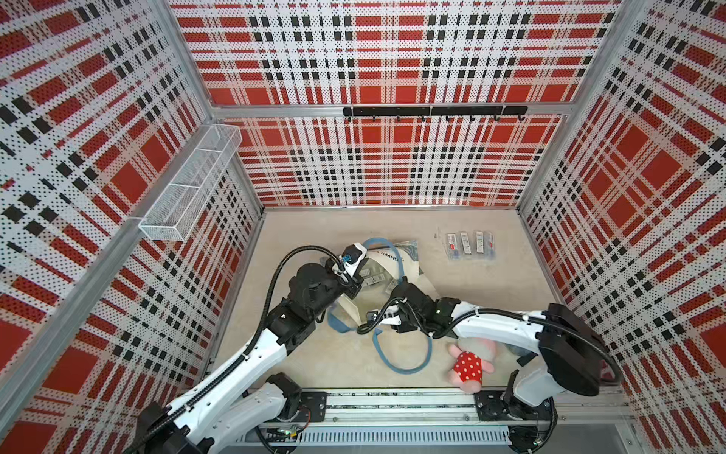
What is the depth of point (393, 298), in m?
0.66
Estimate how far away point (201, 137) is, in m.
0.84
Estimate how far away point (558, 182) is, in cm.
102.3
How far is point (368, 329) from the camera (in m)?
0.61
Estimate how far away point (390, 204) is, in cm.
130.1
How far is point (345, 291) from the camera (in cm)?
63.8
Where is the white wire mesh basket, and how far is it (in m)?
(172, 217), 0.694 m
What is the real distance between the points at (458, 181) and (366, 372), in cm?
83.6
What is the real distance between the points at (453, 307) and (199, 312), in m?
0.78
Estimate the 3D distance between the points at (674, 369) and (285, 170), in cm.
130.1
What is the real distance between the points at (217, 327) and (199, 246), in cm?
28.7
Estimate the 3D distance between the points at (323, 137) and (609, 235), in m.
0.97
